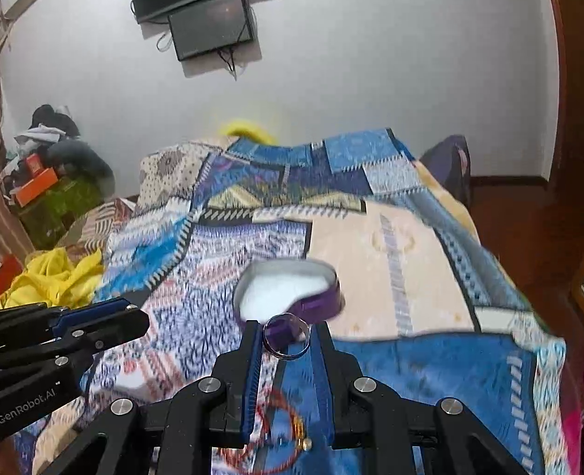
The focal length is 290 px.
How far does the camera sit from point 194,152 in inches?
27.85

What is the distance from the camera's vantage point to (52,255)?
22.41 inches

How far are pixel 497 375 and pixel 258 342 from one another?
0.562 feet

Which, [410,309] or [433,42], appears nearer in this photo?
[410,309]

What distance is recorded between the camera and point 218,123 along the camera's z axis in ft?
4.696

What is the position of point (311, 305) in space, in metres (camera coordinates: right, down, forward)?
(0.017, 0.057, 0.239)

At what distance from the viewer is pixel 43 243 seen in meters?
1.269

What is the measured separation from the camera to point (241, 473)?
135 millimetres

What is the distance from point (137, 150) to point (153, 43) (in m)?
0.656

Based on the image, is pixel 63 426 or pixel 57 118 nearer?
pixel 63 426

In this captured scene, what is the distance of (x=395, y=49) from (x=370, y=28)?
0.546 ft

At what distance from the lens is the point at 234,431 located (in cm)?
6.1

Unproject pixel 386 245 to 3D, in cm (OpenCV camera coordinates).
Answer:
(11.2, 0.8, 32.5)

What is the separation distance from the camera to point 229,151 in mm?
784

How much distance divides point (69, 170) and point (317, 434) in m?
1.831

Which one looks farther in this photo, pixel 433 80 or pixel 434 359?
pixel 433 80

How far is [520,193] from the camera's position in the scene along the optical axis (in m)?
1.457
